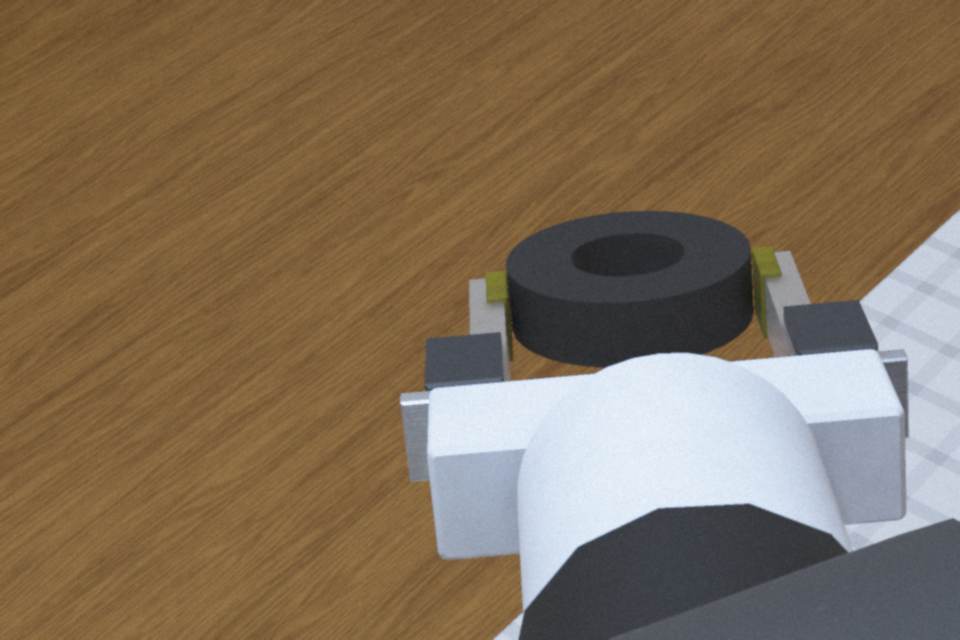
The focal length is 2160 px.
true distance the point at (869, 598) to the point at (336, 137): 2061 millimeters
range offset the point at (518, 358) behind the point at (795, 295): 1525 millimeters
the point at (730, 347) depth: 2092 millimeters
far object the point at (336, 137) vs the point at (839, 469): the point at (336, 137)
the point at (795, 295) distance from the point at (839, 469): 85 millimeters
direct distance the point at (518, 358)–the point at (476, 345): 1546 millimeters
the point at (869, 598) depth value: 343 millimeters
